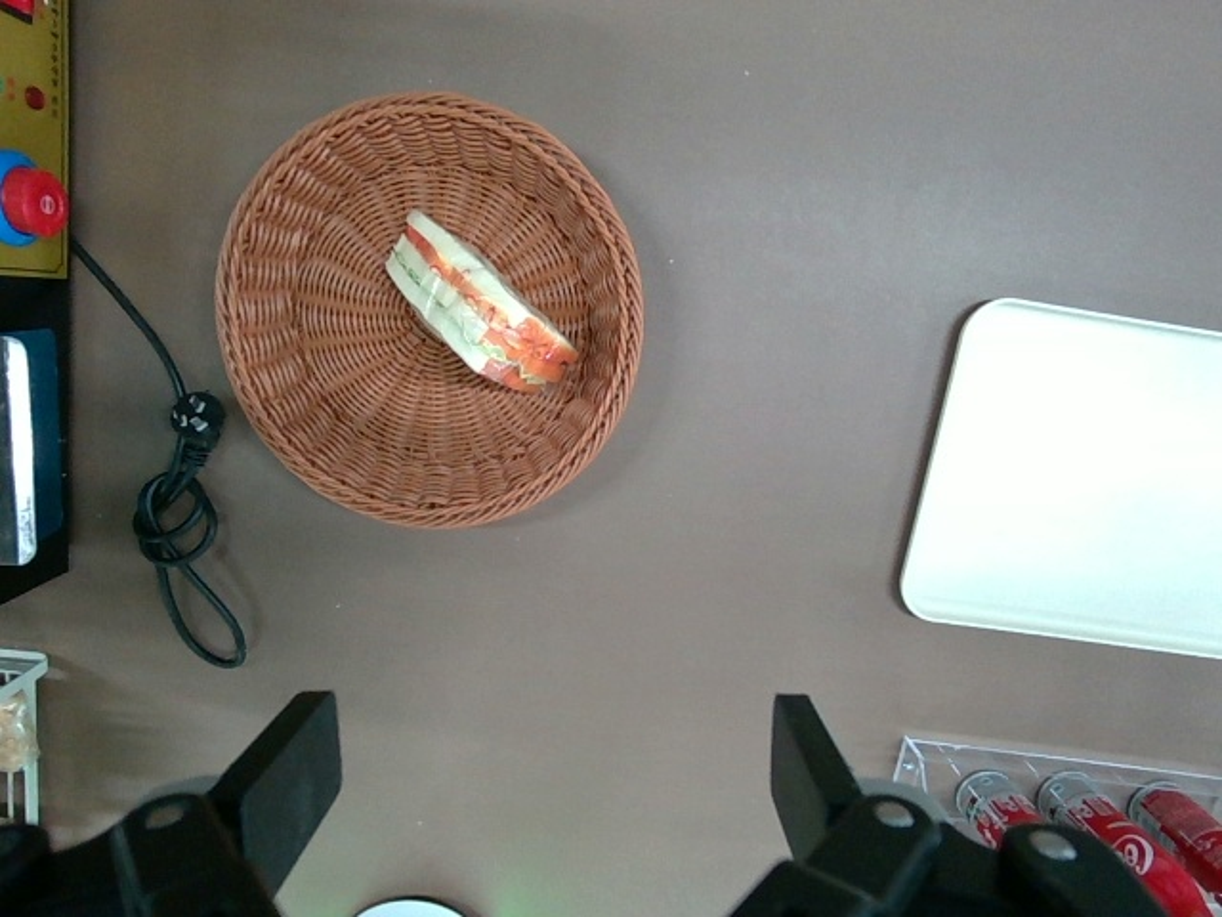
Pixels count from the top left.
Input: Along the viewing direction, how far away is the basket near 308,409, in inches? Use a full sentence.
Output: From the viewpoint of this photo, the basket near 308,409 is 21 in away.
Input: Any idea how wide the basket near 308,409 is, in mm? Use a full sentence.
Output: Width-wise, the basket near 308,409 comes in at 290 mm.
